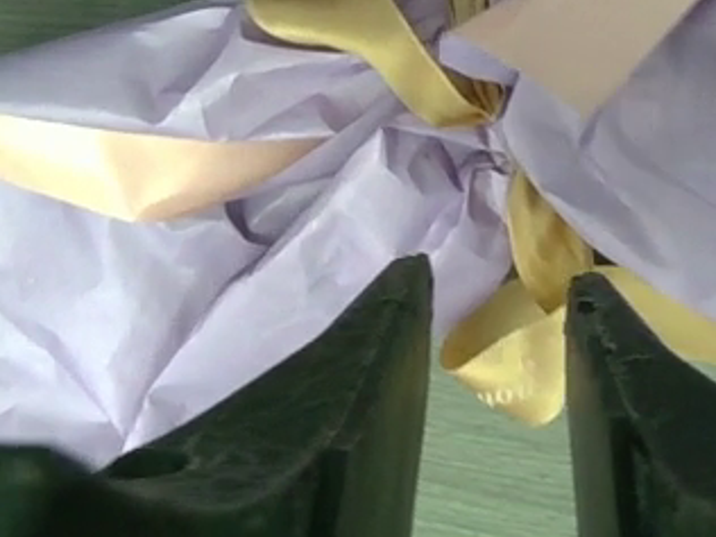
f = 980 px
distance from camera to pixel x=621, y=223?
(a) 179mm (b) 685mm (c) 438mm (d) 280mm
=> (a) 179mm
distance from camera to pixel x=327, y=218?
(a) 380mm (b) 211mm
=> (b) 211mm
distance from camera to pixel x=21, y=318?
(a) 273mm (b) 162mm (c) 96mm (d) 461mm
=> (a) 273mm
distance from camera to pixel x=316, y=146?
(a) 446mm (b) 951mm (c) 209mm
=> (c) 209mm
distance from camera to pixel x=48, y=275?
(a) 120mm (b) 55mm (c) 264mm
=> (c) 264mm
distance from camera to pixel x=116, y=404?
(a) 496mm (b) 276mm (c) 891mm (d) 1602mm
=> (b) 276mm
